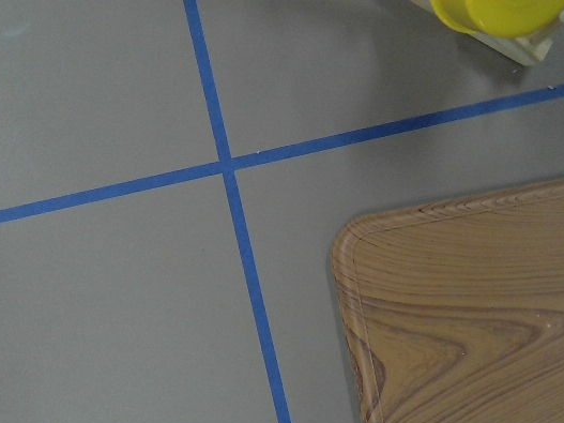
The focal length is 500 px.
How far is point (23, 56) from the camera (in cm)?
39.6
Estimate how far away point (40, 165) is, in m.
0.40
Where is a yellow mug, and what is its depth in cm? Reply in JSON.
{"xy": [503, 18], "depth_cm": 30.1}
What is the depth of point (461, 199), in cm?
38.2
